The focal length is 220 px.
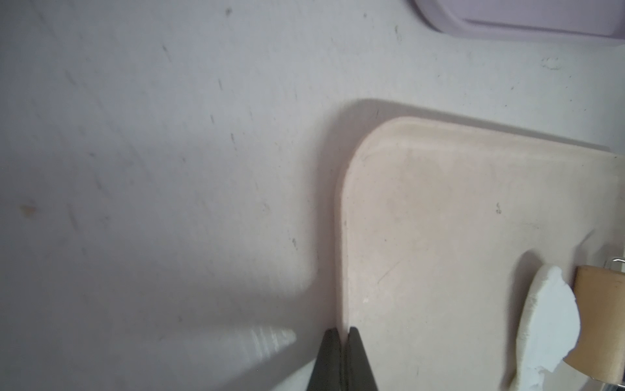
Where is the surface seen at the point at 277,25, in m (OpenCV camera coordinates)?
(-0.014, -0.056, 0.075)

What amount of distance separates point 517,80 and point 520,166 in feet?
0.171

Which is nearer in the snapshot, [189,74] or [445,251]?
[189,74]

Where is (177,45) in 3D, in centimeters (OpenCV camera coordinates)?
(-4.2, -4.2, 6.5)

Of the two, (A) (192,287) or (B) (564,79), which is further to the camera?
(B) (564,79)

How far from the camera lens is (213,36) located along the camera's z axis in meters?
0.068

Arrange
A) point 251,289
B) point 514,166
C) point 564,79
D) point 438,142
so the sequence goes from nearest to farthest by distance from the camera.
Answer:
point 251,289
point 438,142
point 514,166
point 564,79

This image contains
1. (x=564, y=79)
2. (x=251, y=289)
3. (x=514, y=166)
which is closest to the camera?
(x=251, y=289)

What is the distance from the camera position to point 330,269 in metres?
0.097

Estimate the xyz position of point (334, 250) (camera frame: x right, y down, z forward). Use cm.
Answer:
(0.7, 2.1, 9.5)

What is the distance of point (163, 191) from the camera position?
68mm

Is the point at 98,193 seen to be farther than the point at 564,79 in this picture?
No

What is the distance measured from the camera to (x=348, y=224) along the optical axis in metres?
0.092

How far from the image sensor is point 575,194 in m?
0.190

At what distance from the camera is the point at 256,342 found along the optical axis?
8.8cm

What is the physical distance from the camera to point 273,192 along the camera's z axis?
0.081 meters

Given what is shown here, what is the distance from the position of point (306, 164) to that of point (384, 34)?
6.4cm

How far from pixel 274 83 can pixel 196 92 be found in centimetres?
2.5

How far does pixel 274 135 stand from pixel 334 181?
29 millimetres

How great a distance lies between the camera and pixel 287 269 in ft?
0.293

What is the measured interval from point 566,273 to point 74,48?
1.132 feet

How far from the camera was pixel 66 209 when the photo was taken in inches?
2.32

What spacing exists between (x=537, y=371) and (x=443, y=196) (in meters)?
0.182
